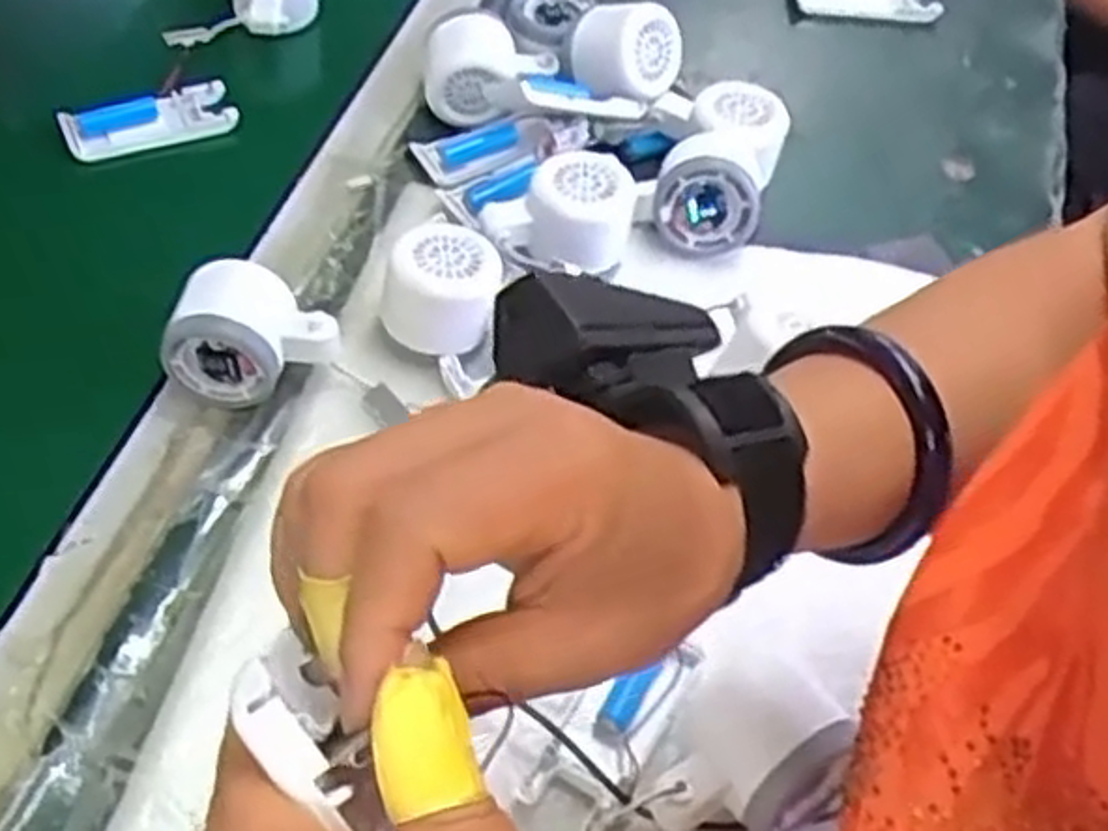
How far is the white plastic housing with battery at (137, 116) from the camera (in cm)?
75.8
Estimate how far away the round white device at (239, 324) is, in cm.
60.5
